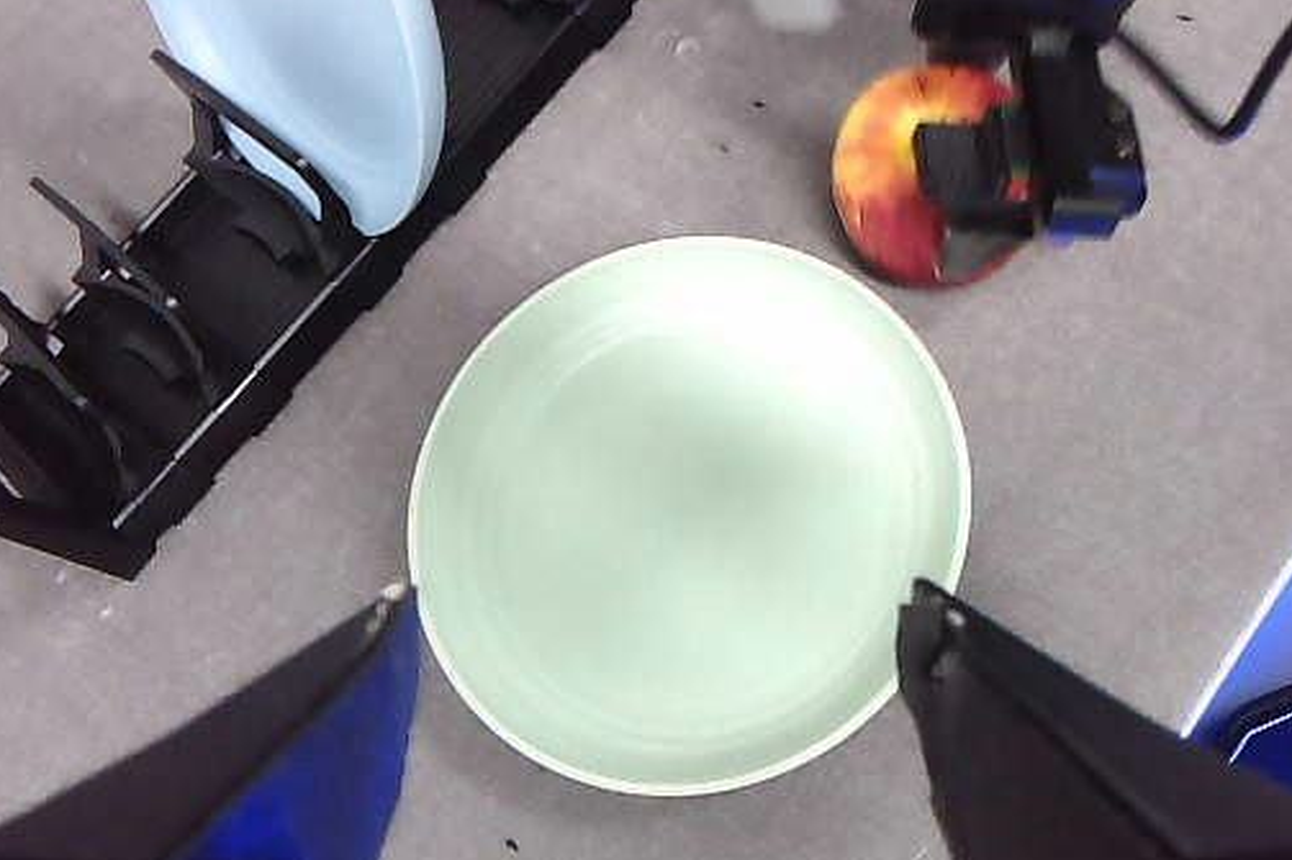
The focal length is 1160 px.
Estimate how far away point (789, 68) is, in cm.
49.6
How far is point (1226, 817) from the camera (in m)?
0.082
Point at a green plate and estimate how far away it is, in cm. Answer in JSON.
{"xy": [689, 481], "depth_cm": 43.5}
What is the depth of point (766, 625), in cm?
40.4
